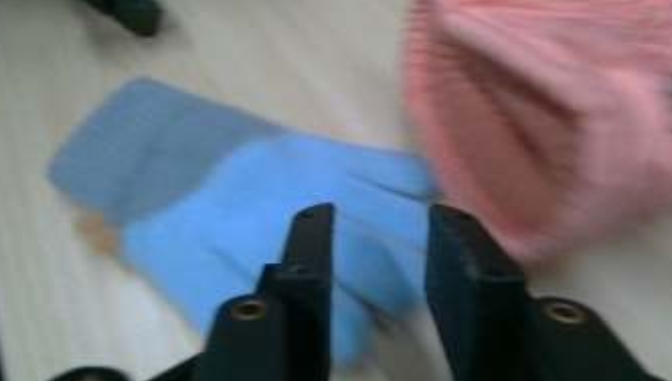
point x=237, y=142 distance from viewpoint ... 15.6cm.
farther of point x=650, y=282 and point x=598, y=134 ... Point x=650, y=282.
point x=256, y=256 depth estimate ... 13.1cm.
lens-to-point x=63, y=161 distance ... 17.8cm.
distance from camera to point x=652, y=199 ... 11.4cm.
